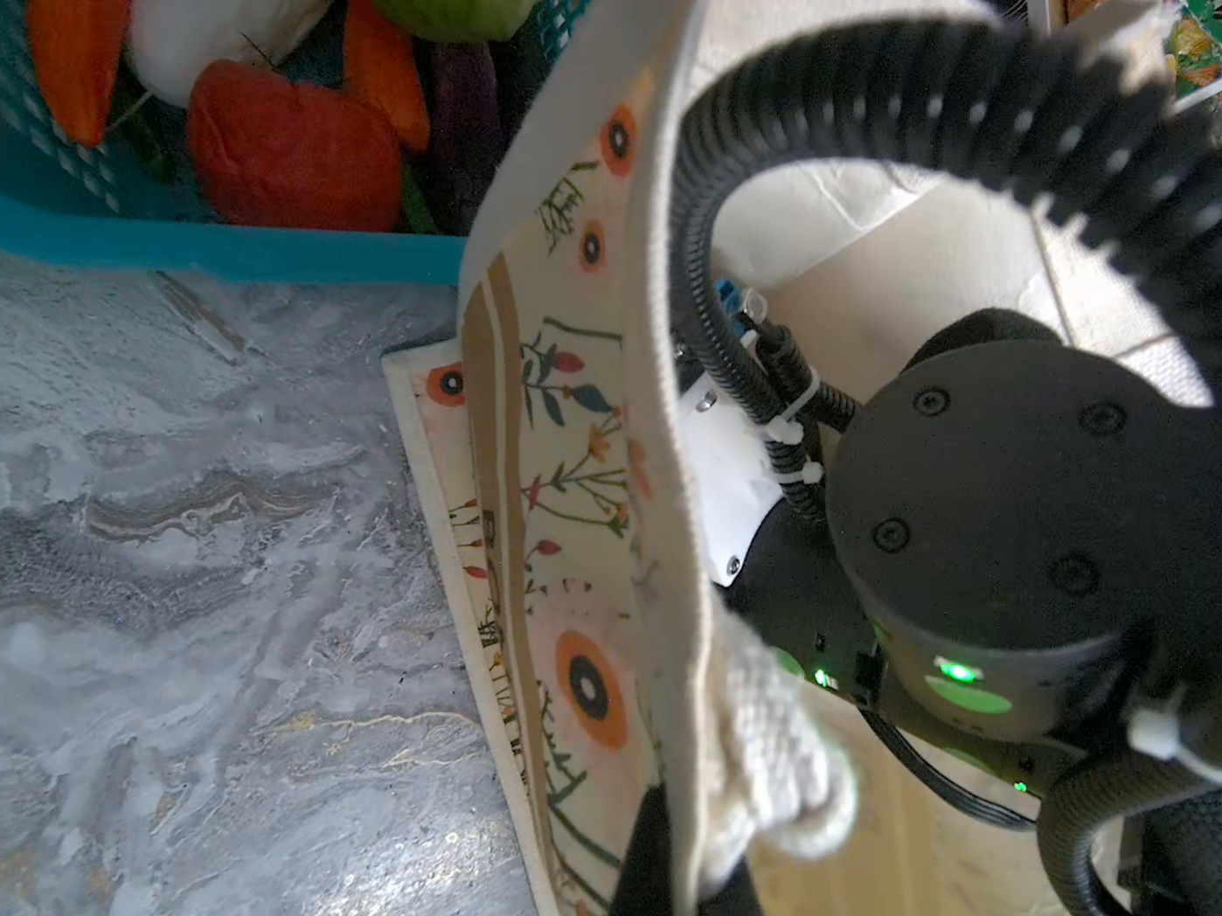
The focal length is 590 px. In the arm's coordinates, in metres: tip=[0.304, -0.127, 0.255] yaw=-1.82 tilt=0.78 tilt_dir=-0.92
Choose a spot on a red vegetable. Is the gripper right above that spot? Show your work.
Red vegetable: at (295, 150)
Going straight down, the gripper lands at: (536, 721)
Offset right in the image ≈ -0.069 m
Offset up in the image ≈ 0.188 m
Image right, in the arm's axes = (cos(yaw), sin(yaw)) = (cos(-1.82), sin(-1.82)) = (-0.247, -0.969)
Image up, in the arm's axes = (-sin(yaw), cos(yaw)) = (0.969, -0.247)
Move = offset right × image right + offset up × image up = -0.069 × (-0.247, -0.969) + 0.188 × (0.969, -0.247) = (0.199, 0.020) m
Target = tip + move = (0.304, -0.127) + (0.199, 0.020) = (0.503, -0.107) m
Distance to move = √(0.199² + 0.020²) = 0.200 m
Lined up (within 0.02 m)? 0.200 ≥ 0.02, so no
